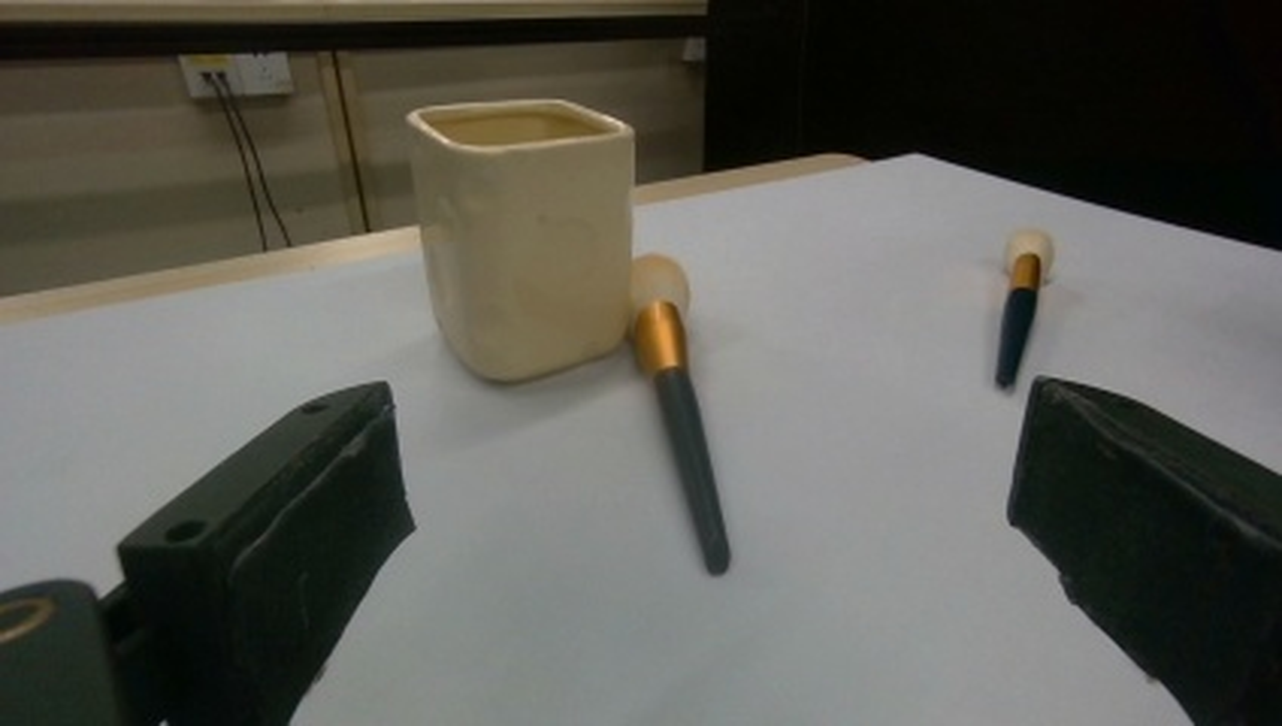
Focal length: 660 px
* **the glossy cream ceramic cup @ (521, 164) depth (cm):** 24.8
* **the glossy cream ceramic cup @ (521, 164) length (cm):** 13.3
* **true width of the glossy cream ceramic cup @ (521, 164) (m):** 0.093
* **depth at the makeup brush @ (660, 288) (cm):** 32.9
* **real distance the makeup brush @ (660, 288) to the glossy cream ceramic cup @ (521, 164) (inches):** 4.1
